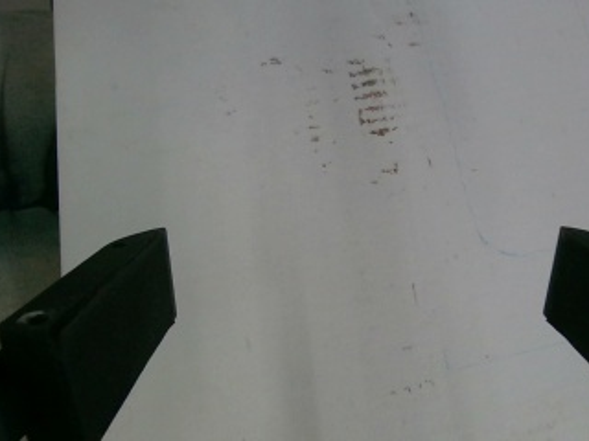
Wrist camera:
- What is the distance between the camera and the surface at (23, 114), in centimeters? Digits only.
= 42.8
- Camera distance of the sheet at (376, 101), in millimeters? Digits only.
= 328
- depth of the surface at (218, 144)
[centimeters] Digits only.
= 30.5
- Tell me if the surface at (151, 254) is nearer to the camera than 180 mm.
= Yes
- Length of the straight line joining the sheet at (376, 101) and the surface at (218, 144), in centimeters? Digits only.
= 13.4
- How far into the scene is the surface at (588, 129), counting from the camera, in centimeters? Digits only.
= 34.6
